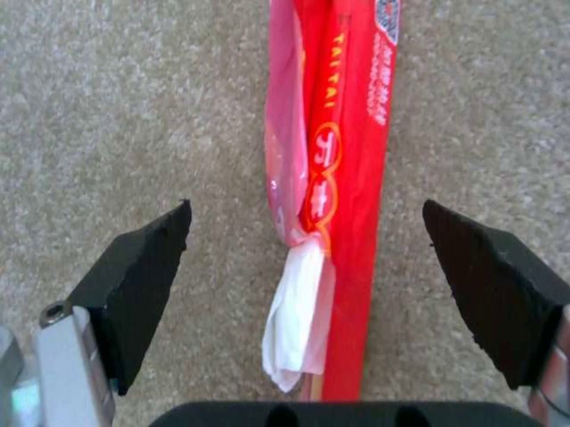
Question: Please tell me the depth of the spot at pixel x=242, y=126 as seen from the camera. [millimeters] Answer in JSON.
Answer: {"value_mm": 187}

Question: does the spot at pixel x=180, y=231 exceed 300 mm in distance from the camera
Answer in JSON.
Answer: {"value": false}

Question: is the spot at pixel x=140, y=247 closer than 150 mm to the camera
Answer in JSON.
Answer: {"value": true}

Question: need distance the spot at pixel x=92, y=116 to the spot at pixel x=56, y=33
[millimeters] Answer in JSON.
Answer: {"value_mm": 76}

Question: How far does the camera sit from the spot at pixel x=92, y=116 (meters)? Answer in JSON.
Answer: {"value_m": 0.215}

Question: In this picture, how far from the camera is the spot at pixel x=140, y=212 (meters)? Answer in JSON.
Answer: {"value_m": 0.194}

